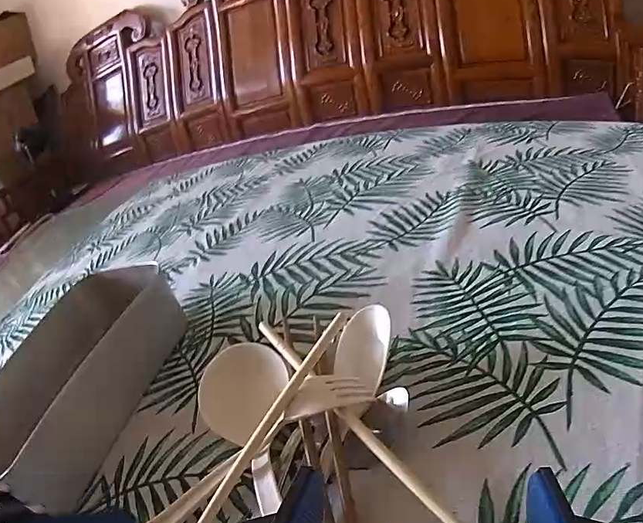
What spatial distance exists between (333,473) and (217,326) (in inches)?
6.97

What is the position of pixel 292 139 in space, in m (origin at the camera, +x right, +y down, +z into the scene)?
(-0.083, -0.320, 1.224)

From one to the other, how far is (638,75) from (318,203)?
71.7 cm

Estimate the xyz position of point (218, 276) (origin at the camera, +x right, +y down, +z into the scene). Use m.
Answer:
(-0.092, 0.011, 0.416)

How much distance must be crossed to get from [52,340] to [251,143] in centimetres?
107.1

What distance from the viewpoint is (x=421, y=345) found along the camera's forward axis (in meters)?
0.262

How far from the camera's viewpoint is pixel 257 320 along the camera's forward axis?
33.6 cm

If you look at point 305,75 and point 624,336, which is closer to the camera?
point 624,336

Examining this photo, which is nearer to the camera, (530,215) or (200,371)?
(200,371)

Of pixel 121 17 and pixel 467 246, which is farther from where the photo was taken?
pixel 121 17

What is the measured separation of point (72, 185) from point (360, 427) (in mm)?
2070

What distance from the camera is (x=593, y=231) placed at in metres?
0.313

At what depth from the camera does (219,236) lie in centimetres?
49.5

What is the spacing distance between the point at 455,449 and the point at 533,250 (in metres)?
0.176

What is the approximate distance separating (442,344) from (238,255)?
0.240 meters

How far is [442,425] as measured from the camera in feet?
0.686

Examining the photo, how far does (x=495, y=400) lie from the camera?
8.34 inches

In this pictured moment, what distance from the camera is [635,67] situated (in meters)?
0.753

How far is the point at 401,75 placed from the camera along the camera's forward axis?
1217 millimetres

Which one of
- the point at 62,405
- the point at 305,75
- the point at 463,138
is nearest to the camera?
the point at 62,405

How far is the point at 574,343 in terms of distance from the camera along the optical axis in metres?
0.226

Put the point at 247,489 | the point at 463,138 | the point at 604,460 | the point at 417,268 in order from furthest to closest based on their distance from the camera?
the point at 463,138 > the point at 417,268 > the point at 247,489 > the point at 604,460

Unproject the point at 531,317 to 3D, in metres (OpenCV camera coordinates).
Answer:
(0.121, 0.030, 0.254)
